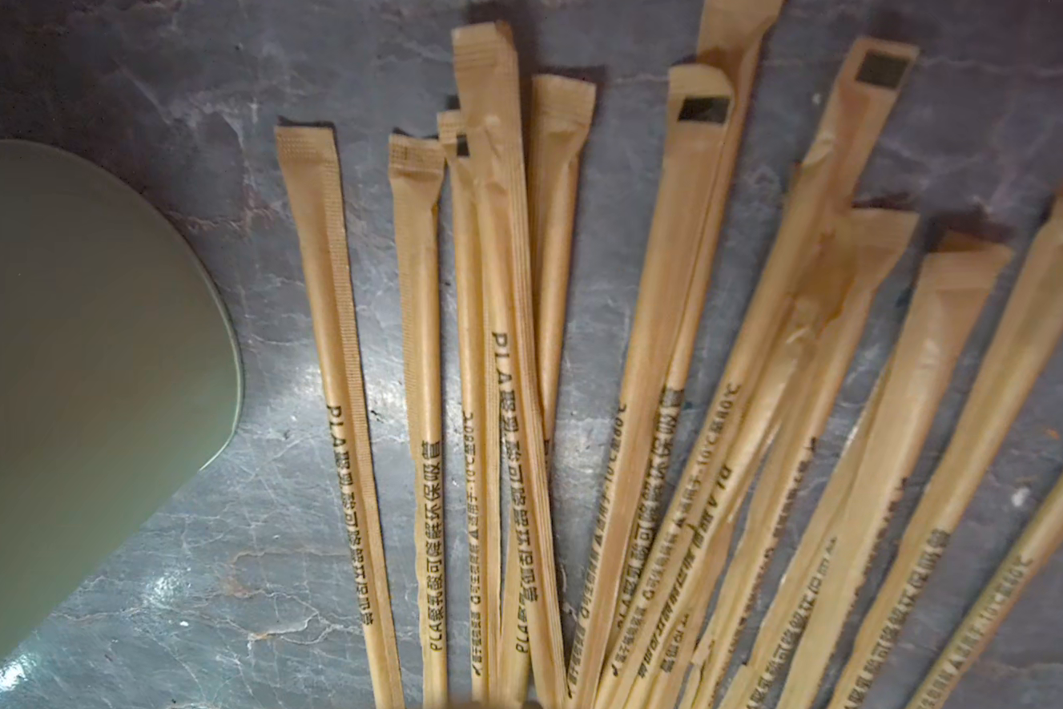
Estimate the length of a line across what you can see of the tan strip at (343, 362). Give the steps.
Real size ≈ 20.7 cm
Opposite edges: (302, 126), (403, 698)
Apparent size = √((403 - 302)² + (698 - 126)²) = 581 px
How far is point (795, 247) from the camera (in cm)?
12.8
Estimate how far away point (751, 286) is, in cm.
13.9
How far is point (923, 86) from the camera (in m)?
0.115
